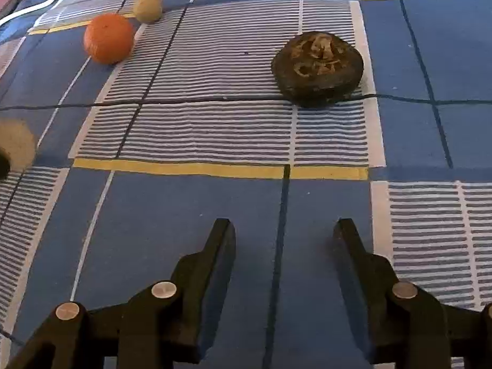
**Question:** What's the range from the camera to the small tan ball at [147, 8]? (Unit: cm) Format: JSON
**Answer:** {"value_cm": 23.8}

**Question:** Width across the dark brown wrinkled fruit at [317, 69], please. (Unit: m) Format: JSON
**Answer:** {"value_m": 0.047}

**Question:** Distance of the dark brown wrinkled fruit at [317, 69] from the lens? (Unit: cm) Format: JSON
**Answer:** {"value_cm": 15.9}

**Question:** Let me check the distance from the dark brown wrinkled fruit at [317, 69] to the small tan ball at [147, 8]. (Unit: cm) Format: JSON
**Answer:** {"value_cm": 16.7}

